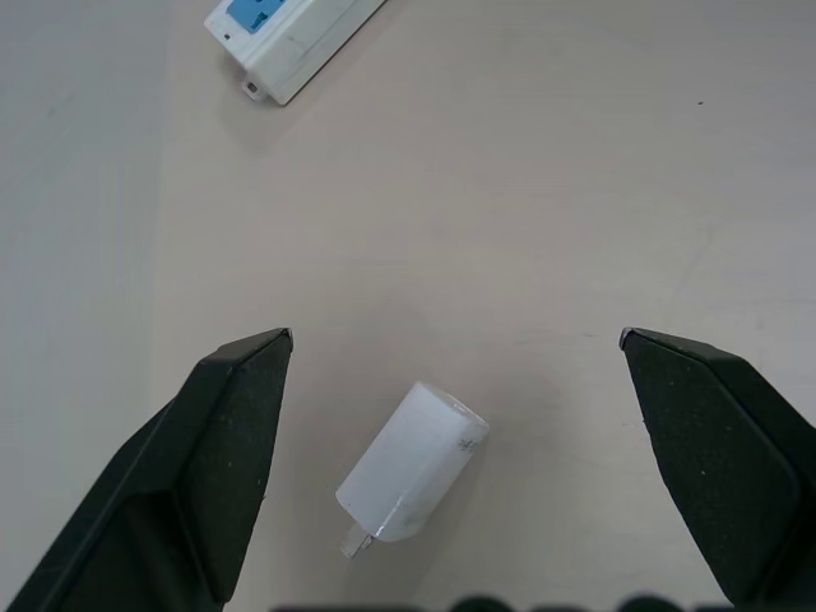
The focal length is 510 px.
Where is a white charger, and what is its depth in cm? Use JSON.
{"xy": [411, 478], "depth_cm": 13.7}
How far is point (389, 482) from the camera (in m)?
0.139
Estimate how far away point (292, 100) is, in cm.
24.0
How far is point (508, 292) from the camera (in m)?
0.173
